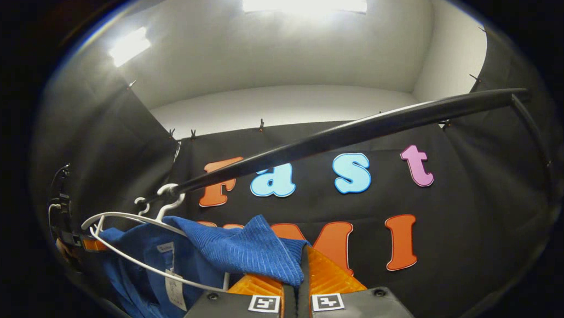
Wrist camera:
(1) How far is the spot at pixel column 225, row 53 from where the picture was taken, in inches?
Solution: 68.6 inches
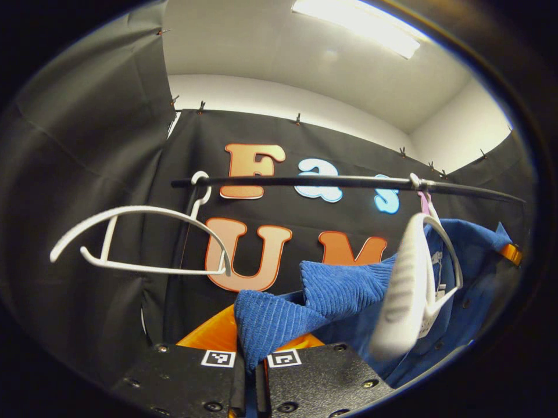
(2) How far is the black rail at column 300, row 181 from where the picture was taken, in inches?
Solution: 10.2 inches
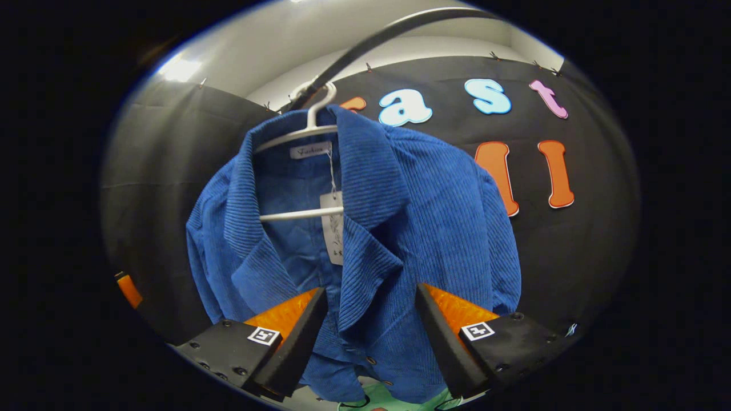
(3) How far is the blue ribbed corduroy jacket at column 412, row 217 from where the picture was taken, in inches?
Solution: 6.1 inches
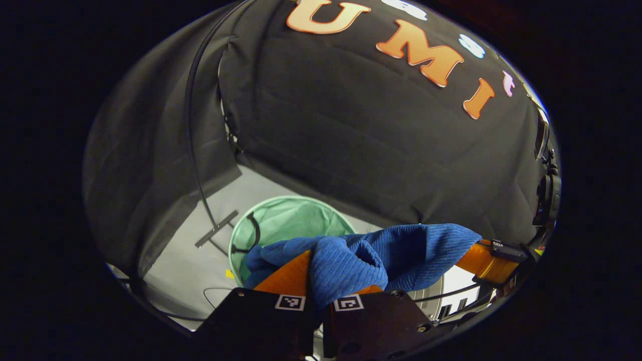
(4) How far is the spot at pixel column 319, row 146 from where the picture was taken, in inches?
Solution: 30.0 inches
